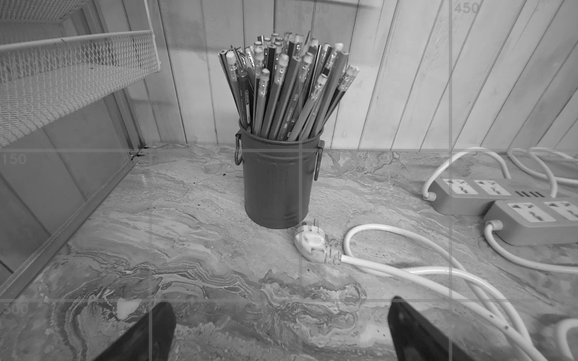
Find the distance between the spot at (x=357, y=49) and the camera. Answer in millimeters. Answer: Maybe 400 mm.
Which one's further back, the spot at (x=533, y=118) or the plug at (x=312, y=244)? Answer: I think the spot at (x=533, y=118).
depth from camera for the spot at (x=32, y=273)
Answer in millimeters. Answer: Its depth is about 203 mm.
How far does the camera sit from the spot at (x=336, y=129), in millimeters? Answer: I'd estimate 478 mm.
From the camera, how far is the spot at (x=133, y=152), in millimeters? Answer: Looks like 400 mm.
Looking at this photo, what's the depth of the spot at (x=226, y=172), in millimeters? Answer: That's 360 mm.
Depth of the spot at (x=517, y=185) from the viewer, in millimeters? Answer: 337 mm or so.
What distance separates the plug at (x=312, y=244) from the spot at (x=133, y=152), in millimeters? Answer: roughly 379 mm
